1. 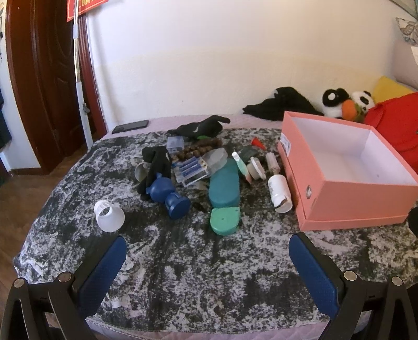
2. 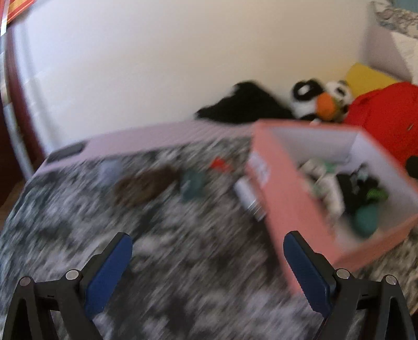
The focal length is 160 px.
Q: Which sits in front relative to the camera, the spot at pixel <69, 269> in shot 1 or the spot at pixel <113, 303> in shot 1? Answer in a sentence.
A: In the comparison between the spot at pixel <69, 269> in shot 1 and the spot at pixel <113, 303> in shot 1, the closer to the camera is the spot at pixel <113, 303> in shot 1.
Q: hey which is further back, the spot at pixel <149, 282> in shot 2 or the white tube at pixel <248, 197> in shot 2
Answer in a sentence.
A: Checking the spot at pixel <149, 282> in shot 2 against the white tube at pixel <248, 197> in shot 2, the farther from the camera turns out to be the white tube at pixel <248, 197> in shot 2.
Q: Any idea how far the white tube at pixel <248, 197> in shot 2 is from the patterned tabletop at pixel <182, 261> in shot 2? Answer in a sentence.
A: Taking depth into account, the white tube at pixel <248, 197> in shot 2 and the patterned tabletop at pixel <182, 261> in shot 2 are 16.7 cm apart.
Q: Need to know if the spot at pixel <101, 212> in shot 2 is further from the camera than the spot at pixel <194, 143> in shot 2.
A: no
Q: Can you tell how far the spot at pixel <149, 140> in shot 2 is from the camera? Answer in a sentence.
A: Looking through the camera, the spot at pixel <149, 140> in shot 2 is about 51.9 cm away.
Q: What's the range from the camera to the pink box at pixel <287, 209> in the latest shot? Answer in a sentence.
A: Seen from the camera, the pink box at pixel <287, 209> in the latest shot lies at a depth of 24.1 cm.
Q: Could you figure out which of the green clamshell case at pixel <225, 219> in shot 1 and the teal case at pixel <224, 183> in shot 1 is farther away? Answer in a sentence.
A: Looking at the green clamshell case at pixel <225, 219> in shot 1 and the teal case at pixel <224, 183> in shot 1, the one further back is the teal case.
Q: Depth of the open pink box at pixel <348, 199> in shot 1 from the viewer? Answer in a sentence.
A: The camera sees the open pink box at pixel <348, 199> in shot 1 at a depth of 23.2 cm.
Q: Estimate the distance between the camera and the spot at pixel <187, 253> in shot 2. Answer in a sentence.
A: The spot at pixel <187, 253> in shot 2 has a depth from the camera of 27.2 cm.
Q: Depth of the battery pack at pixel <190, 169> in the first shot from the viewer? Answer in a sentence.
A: The camera sees the battery pack at pixel <190, 169> in the first shot at a depth of 43.4 cm.
